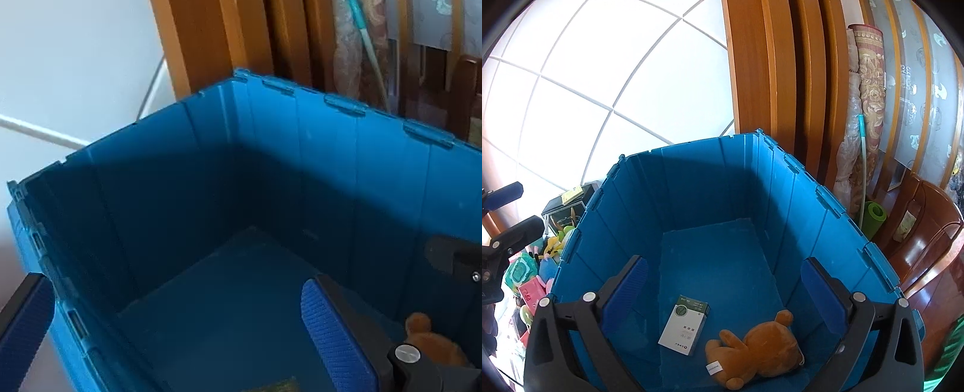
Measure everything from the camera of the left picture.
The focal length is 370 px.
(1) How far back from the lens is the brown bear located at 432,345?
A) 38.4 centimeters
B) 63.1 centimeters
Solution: A
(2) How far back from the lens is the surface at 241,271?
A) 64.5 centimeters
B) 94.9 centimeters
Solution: A
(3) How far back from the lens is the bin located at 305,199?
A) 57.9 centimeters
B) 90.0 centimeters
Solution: A
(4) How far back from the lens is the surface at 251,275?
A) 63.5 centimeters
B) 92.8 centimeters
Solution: A
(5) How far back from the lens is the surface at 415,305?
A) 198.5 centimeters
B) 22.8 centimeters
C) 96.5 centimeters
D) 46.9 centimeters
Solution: D
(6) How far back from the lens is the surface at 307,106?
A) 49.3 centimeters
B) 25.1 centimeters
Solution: A
